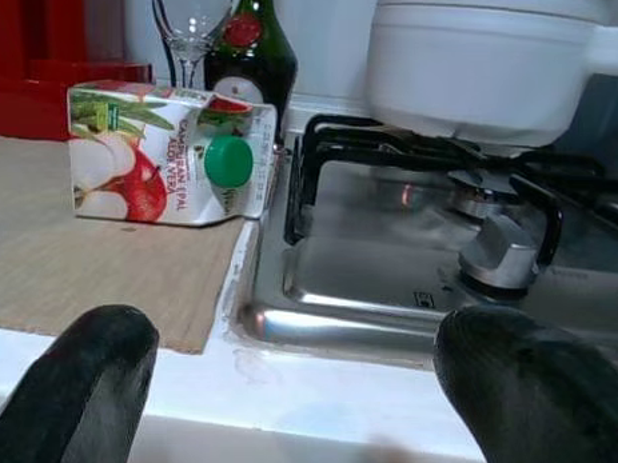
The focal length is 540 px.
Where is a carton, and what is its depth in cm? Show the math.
Location: (158, 154)
Edge pixels: (68, 147), (273, 163)
Span in the image = √((273 − 68)² + (163 − 147)²) = 206 px
Actual span ≈ 11.4 cm
Distance from the camera = focal length × actual span ÷ span in the image = 540 × 11.4 ÷ 206 = 29.9 cm
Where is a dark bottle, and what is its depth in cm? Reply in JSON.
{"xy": [252, 50], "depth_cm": 54.1}
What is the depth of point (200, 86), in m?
0.581
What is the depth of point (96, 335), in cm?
8.4
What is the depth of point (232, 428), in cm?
15.6
